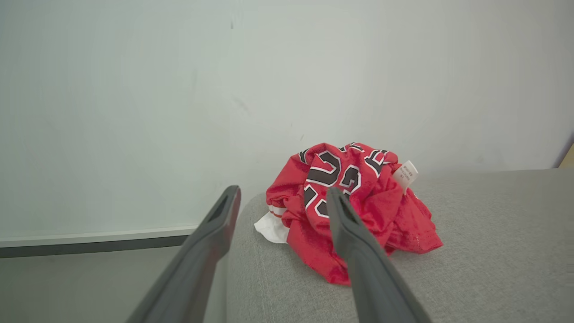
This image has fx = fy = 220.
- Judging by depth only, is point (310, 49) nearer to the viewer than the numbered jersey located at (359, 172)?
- no
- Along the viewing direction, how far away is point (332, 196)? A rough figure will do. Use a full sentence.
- Seen from the camera, point (332, 196) lies at a depth of 10cm.
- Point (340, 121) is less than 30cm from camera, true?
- no
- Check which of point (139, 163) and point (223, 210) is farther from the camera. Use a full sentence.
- Of point (139, 163) and point (223, 210), the more distant from the viewpoint is point (139, 163).
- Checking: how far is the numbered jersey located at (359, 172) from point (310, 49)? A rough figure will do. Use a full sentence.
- The real-world distance between the numbered jersey located at (359, 172) and point (310, 49) is approximately 40cm.
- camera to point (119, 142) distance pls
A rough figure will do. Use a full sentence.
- The depth of point (119, 142) is 51cm.
